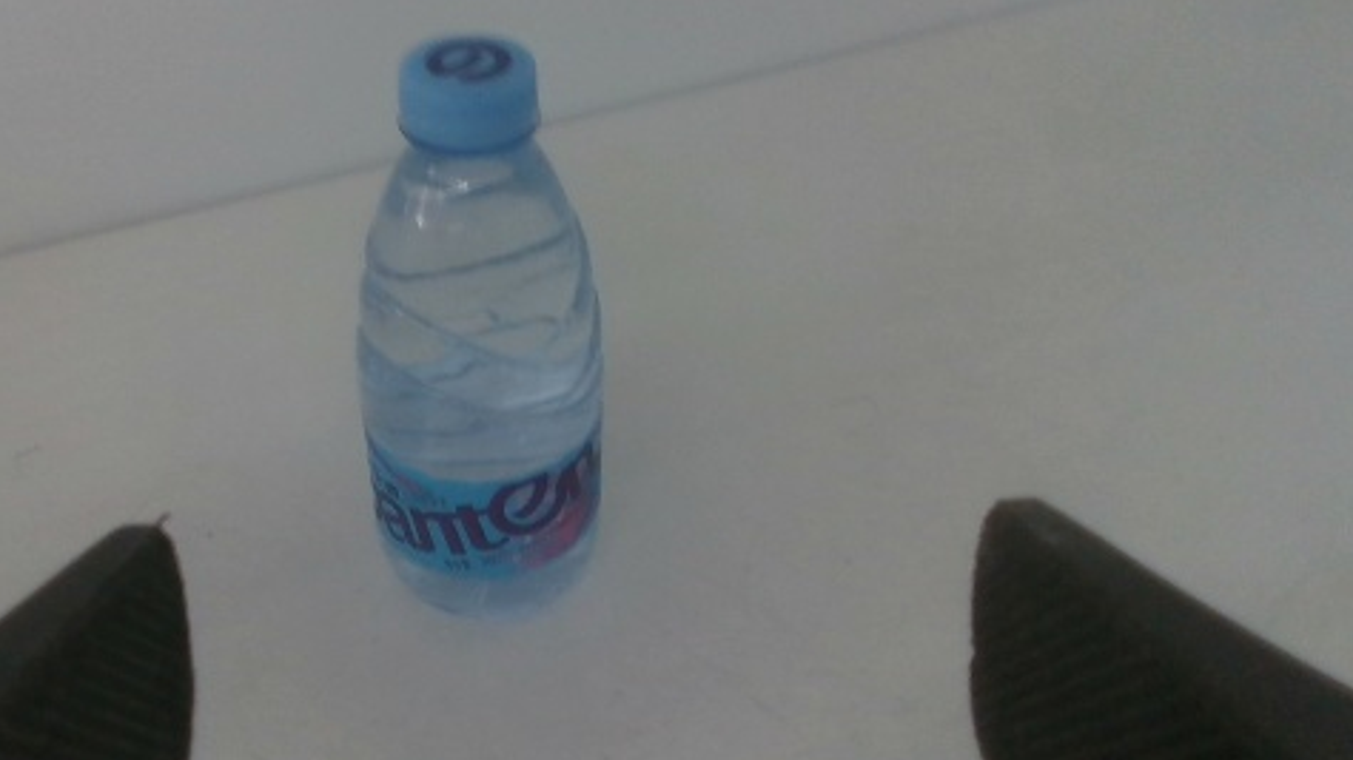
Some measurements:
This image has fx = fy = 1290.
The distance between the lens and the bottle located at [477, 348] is 31.2 centimetres.
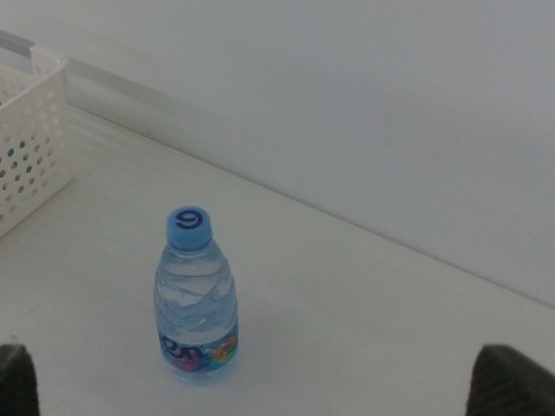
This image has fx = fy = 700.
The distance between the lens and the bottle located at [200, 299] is 50.6 centimetres.
